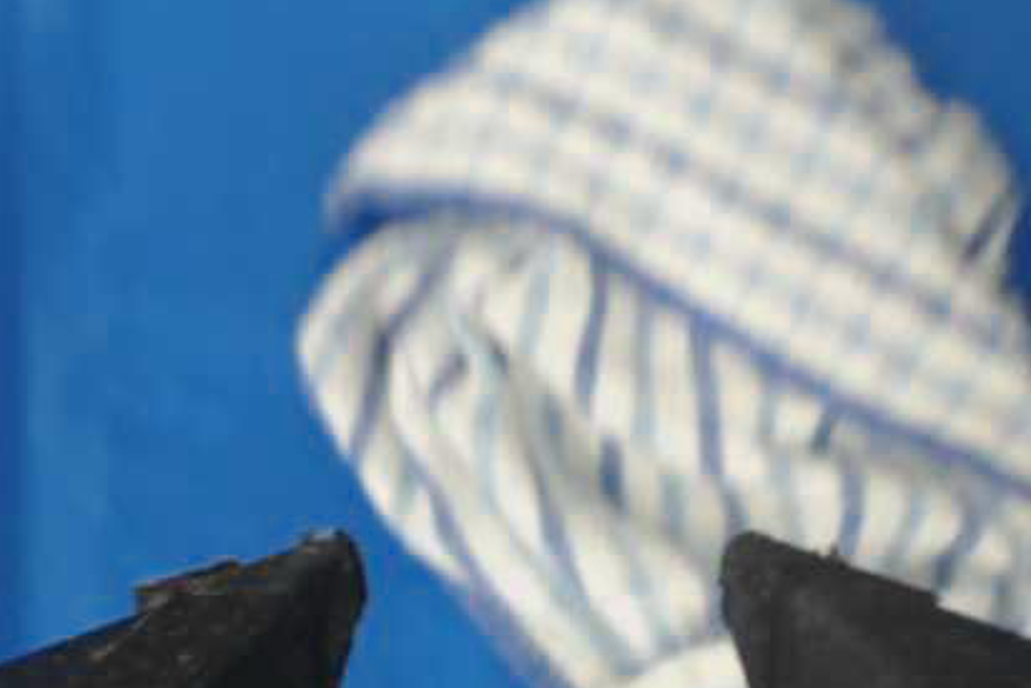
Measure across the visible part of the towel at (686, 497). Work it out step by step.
Actual size ≈ 14.1 cm
Edge pixels: (485, 626), (1014, 289)
Size in pixels = sqrt((1014 - 485)^2 + (626 - 289)^2) = 627 px
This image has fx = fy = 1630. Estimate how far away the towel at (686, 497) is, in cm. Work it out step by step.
Distance from the camera = focal length * actual size / size in pixels = 1630 * 14.1 / 627 = 36.7 cm
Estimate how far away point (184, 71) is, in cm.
38.2
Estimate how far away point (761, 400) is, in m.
0.356
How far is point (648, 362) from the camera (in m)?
0.356
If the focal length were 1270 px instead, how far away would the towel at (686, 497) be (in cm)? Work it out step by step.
Distance from the camera = focal length * actual size / size in pixels = 1270 * 14.1 / 627 = 28.6 cm
